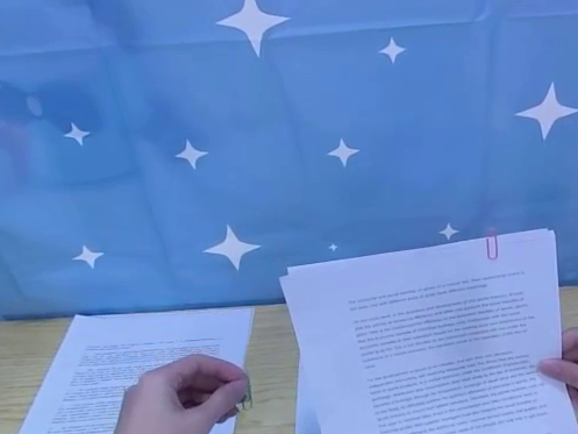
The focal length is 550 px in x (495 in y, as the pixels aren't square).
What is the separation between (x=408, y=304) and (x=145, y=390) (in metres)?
0.203

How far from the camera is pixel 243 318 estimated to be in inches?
26.65

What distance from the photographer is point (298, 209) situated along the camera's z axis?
2.073ft

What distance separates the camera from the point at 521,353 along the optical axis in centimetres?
42.3

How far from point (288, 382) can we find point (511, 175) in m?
0.348

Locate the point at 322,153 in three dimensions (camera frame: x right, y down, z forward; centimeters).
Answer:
(3.7, -7.5, 59.1)

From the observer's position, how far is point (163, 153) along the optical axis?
61.1 centimetres

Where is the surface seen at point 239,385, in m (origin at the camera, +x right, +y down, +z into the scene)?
(-0.040, 0.153, 0.450)

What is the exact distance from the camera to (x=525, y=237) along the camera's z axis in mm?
403

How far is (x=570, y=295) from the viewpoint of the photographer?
2.094ft

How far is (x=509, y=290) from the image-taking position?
1.348 feet

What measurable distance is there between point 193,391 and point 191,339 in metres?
0.216

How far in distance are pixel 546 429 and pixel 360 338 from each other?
0.179m

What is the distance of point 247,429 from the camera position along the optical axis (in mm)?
534

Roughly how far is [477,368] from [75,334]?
0.476 meters

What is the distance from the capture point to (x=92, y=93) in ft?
1.913

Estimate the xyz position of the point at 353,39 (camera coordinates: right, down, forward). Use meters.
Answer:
(0.061, -0.183, 0.520)
